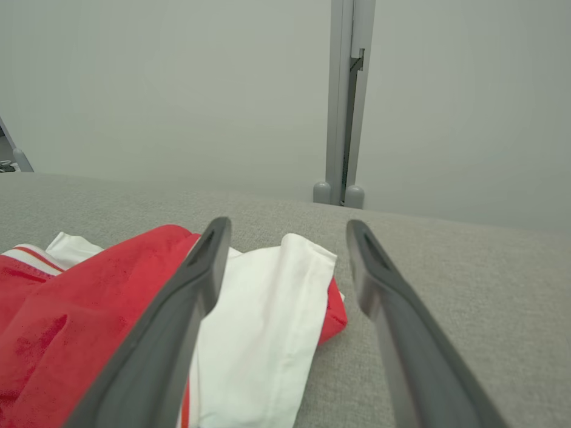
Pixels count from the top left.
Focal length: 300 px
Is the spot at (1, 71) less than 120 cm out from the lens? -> yes
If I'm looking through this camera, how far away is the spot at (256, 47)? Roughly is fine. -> ~54 cm
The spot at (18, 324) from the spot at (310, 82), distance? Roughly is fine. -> ~53 cm
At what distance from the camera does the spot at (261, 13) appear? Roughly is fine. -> ~51 cm
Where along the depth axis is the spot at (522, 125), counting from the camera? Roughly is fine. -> ~48 cm
